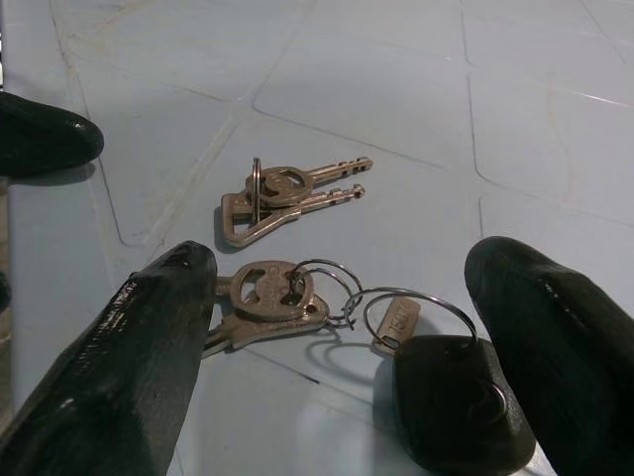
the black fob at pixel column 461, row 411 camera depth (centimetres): 9.1
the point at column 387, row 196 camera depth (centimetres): 15.2
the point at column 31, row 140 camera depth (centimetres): 14.7
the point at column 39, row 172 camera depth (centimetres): 15.5
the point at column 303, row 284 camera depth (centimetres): 12.2
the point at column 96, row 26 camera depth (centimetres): 22.5
